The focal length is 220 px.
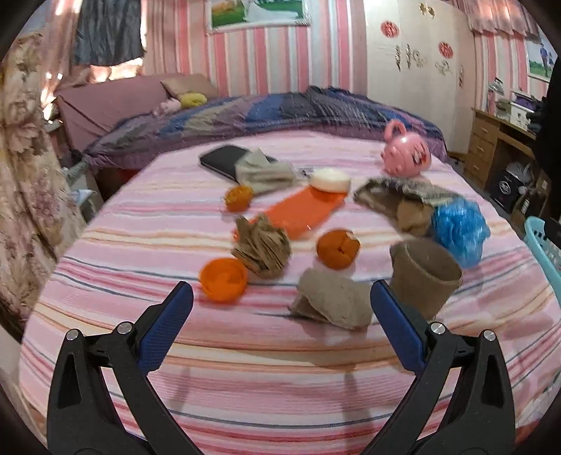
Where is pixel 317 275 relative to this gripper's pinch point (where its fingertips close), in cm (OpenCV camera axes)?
(2.6, 0.3, 1.8)

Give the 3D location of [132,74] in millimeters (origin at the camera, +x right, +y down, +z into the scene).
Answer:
(-1458, -1462, 1375)

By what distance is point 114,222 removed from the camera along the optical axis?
255 millimetres

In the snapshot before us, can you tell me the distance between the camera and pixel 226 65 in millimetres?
2209

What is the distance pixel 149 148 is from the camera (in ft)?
2.965

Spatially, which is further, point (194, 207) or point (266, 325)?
point (194, 207)

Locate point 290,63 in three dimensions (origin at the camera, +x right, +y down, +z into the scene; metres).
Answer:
(0.133, -1.991, 2.181)

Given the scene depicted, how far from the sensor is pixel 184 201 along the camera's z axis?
0.292 meters

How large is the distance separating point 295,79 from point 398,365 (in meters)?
2.917

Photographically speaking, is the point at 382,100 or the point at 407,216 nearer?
the point at 407,216

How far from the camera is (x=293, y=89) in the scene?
2386 mm

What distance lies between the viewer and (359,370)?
11.1cm

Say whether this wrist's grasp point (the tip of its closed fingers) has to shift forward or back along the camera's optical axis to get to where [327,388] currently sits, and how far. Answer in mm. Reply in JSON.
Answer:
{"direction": "back", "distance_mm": 27}

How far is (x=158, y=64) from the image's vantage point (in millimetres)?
1764

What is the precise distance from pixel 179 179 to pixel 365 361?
1.238 feet

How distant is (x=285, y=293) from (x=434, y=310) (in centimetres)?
12.0

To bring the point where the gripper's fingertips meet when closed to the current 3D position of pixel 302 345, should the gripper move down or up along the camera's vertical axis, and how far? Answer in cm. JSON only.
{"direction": "down", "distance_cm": 4.9}

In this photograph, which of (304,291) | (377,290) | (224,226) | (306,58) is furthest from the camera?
(306,58)

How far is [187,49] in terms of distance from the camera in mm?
2020

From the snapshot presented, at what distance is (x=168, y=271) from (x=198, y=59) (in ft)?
10.238

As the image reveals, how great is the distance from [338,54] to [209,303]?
299.0 cm

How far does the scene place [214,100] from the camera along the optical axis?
178.3cm

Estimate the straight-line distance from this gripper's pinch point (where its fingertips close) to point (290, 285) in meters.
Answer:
0.049

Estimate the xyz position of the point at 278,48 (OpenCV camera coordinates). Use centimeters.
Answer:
(-2.0, -217.6, 205.9)

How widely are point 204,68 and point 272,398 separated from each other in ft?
10.495

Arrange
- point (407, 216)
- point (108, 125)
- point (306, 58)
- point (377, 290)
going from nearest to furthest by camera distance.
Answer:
point (377, 290)
point (407, 216)
point (108, 125)
point (306, 58)

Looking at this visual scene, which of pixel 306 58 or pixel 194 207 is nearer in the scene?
pixel 194 207
